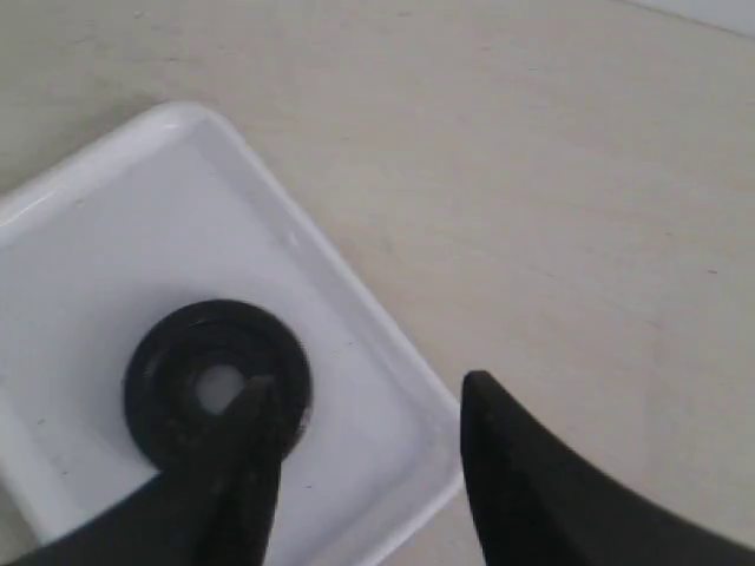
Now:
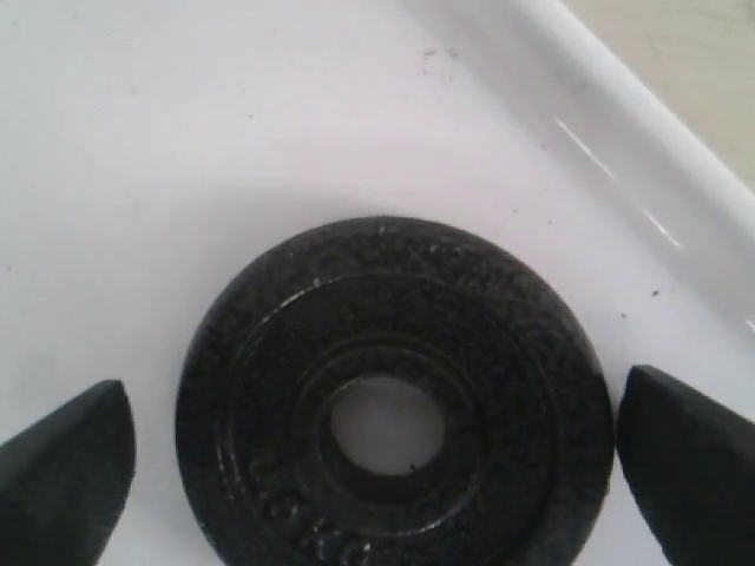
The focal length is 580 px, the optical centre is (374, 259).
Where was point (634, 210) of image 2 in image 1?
[346, 323]
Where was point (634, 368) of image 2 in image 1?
on the gripper
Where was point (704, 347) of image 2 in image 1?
[366, 381]
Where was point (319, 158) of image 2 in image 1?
[226, 285]
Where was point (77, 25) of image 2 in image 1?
[135, 217]
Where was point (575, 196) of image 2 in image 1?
[325, 315]
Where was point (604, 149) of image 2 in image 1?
[337, 298]
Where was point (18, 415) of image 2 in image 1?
[50, 382]
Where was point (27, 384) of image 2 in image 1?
[60, 367]
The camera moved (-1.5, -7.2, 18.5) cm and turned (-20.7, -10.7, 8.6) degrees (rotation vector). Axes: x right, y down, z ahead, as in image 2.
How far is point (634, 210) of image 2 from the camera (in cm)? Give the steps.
Match in image 1: (346, 323)
Lens distortion: small
Corrected for the turn = (346, 323) rotated by (20.7, 10.7, -8.6) degrees = (450, 105)
Shift in x = 450 − 634 = -184 px
Pixels from centre = 450 − 374 = 76 px
Depth = (focal length × move right − pixels from centre × move ahead) / shift = (580 × (-1.5) − 76 × 18.5) / (-184) = (-870 − 1406) / (-184) = -2276 / (-184) = 12.4 cm
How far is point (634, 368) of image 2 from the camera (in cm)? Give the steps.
Match in image 1: it moves with the camera, so can't triangulate
Depth by eye ≈ 11.5 cm
